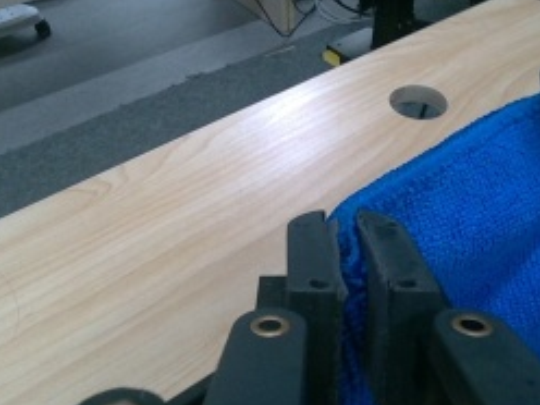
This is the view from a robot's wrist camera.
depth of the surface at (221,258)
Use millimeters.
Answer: Roughly 302 mm.
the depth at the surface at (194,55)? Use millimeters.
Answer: Roughly 1583 mm.
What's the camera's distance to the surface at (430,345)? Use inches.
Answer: Roughly 2.7 in.
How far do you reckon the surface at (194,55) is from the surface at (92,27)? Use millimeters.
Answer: Roughly 432 mm.
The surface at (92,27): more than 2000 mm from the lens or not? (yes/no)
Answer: No.
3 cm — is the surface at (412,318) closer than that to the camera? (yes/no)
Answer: No.
